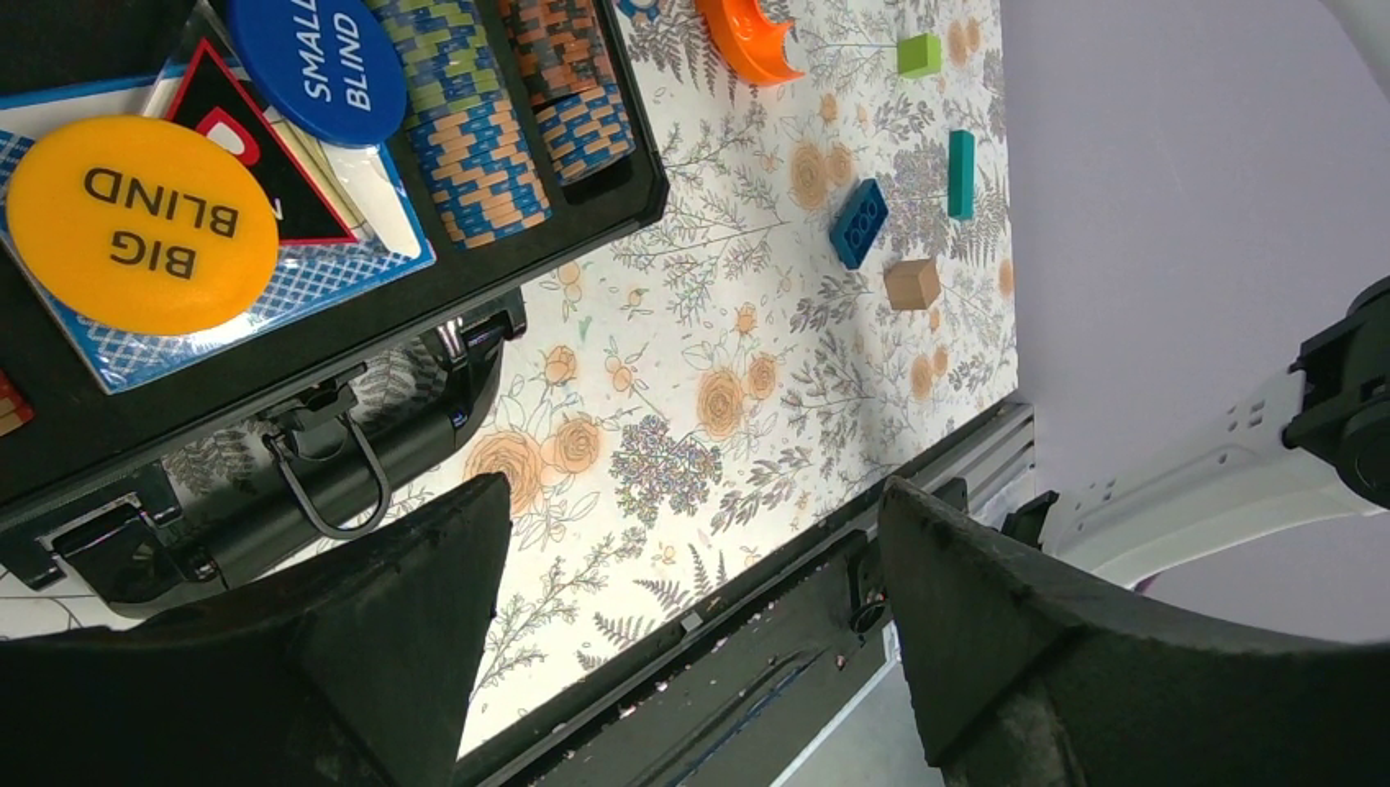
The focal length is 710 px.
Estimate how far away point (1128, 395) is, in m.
0.745
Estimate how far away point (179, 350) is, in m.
0.172
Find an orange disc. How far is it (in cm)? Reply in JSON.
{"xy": [136, 212], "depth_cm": 15.5}
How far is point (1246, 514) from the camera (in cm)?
35.2
